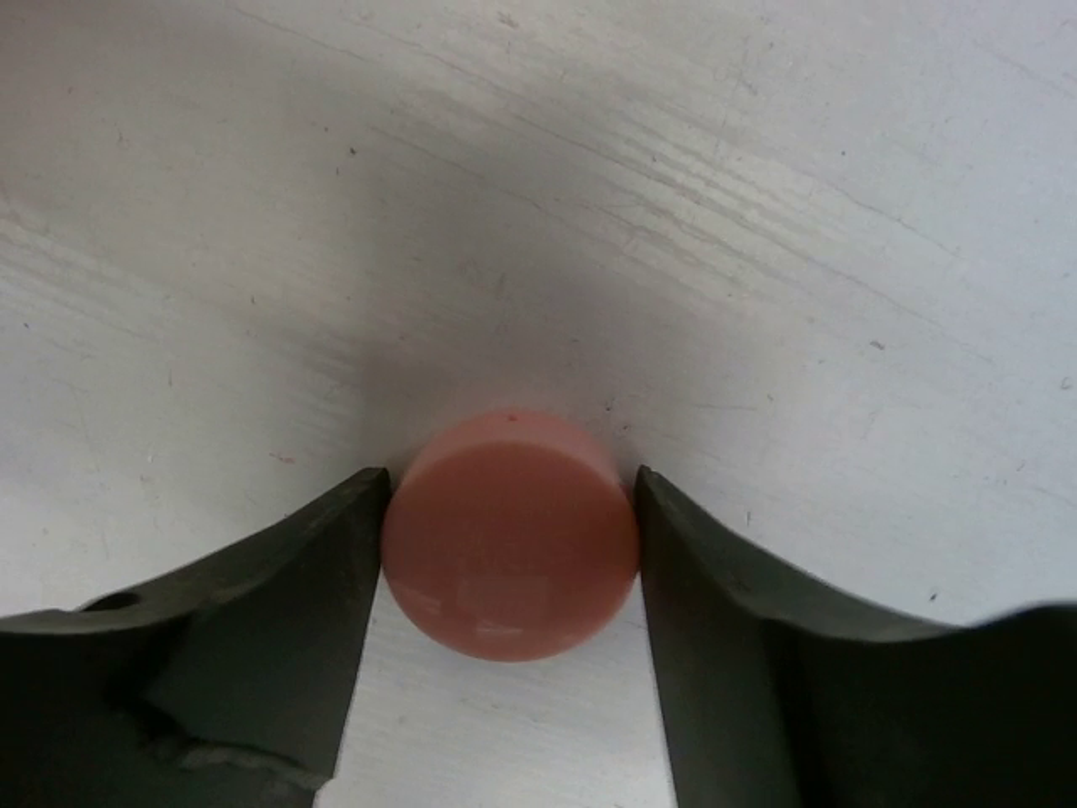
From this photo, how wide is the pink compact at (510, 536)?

Around 5.2 cm across.

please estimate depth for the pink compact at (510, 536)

Approximately 13.3 cm.

